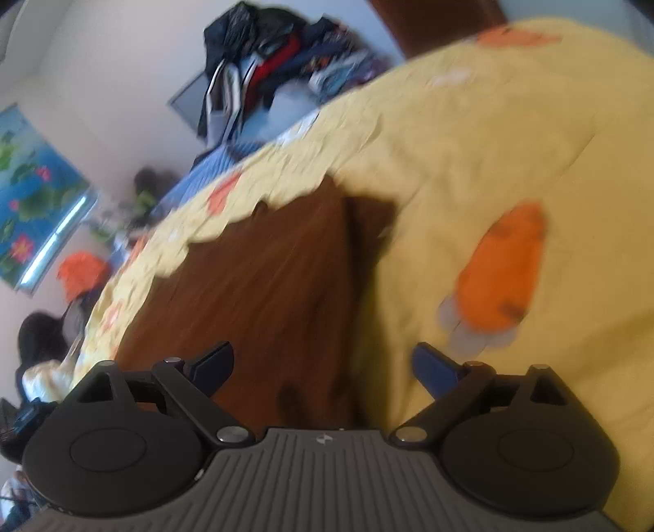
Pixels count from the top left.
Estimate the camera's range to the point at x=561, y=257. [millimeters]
125 mm from the camera.
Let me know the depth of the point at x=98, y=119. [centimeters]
The depth is 207.1 cm.
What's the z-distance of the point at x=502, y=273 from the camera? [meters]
Close to 0.141 m.
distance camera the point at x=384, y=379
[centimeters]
The point at x=384, y=379 sits about 15.1 cm away.
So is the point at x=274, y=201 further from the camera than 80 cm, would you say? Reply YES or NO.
NO
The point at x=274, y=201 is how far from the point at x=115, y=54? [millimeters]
Roughly 2821 mm in a straight line.
